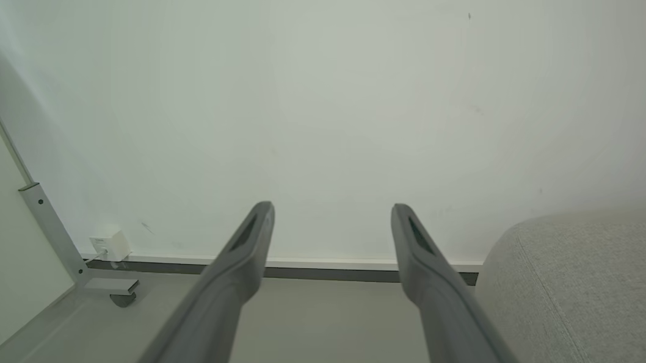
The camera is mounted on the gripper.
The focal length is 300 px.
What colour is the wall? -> White or off-white
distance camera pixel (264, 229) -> roughly 9.6 centimeters
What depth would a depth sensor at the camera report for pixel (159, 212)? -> roughly 86.5 centimeters
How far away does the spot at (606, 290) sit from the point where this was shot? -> roughly 25.2 centimeters
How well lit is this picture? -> It is fairly evenly lit, with soft light and a slight greenish tint.
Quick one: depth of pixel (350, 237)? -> roughly 74.9 centimeters
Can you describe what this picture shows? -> Two grey gripper fingers point towards a pale wall above a grey floor, with a rounded grey fabric object on the right and a white panel with a metal frame and a caster on the left.
